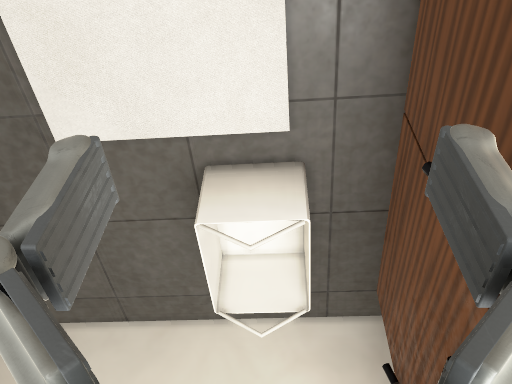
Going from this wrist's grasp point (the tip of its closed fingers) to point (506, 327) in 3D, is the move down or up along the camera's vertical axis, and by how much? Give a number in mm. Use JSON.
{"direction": "down", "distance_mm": 32}

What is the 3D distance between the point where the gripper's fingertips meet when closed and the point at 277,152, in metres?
1.449

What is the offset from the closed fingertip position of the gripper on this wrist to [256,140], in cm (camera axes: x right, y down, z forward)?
(-0.2, -16.8, 141.1)

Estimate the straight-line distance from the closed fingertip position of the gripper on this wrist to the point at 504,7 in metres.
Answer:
0.782

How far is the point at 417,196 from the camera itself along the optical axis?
128.1 centimetres

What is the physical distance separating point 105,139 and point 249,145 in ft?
1.608

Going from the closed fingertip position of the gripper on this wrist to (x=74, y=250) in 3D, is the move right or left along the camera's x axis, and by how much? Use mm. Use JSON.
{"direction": "left", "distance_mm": 50}

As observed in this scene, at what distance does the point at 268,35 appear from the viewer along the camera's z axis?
1.284 m

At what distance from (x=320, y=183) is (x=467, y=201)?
61.57 inches

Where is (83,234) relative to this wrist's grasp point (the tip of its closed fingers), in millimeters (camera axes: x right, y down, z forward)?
(-49, 20, -17)

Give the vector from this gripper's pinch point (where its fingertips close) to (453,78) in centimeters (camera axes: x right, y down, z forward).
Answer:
(42.2, -23.6, 83.6)

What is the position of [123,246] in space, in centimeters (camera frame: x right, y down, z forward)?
(-56.3, 23.2, 191.5)

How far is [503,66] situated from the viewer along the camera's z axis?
75.0 cm

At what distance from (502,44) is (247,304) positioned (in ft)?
4.136

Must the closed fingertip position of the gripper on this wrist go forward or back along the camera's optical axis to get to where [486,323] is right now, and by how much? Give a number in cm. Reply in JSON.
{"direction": "back", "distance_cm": 5.8}

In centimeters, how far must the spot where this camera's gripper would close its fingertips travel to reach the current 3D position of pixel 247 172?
143.4

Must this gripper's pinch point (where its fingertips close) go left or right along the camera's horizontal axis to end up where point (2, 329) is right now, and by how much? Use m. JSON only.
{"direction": "left", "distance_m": 0.054}

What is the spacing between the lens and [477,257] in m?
0.106

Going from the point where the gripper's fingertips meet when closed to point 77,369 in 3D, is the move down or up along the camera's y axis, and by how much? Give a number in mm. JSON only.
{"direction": "down", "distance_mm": 39}

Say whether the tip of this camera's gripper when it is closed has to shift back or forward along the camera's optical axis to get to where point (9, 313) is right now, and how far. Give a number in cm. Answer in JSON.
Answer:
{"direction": "back", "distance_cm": 5.2}
